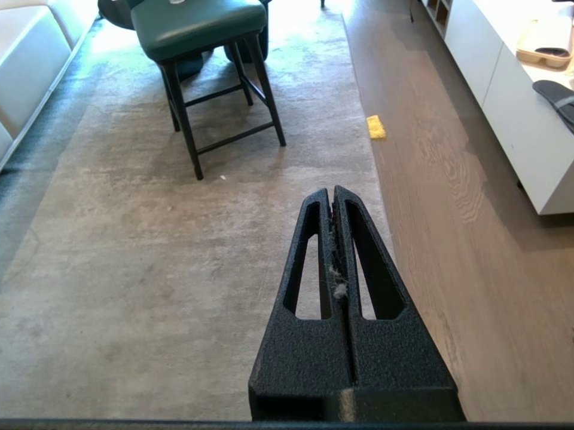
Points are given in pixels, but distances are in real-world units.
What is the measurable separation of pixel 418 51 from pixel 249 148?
1.13 m

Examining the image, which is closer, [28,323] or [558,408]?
[558,408]

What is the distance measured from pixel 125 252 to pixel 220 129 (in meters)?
0.72

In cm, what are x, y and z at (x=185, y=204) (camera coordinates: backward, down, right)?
(-156.6, -4.1, -40.3)

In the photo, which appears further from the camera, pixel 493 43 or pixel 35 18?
pixel 35 18

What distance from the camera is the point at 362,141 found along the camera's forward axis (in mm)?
1693

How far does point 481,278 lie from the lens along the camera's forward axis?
1.24m

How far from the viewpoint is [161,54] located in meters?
1.22

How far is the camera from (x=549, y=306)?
45.40 inches

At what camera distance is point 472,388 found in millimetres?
1036

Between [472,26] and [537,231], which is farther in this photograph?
[472,26]

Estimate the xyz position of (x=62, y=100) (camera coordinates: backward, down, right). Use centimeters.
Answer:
(-214.6, -62.6, -122.0)

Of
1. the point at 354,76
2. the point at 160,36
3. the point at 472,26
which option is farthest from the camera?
the point at 354,76

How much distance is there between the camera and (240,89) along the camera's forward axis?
1.85 m

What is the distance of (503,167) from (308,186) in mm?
792

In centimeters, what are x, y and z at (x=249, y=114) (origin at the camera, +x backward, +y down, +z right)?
(-188.7, -48.2, -18.2)

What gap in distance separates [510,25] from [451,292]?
1.02 meters

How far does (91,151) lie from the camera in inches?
72.43

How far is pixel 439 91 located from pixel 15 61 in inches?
76.39

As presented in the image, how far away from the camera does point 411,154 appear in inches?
63.77

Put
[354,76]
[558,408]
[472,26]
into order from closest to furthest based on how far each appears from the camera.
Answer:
[558,408] → [472,26] → [354,76]

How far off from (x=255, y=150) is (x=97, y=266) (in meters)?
0.78

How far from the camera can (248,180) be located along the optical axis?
161.6 cm
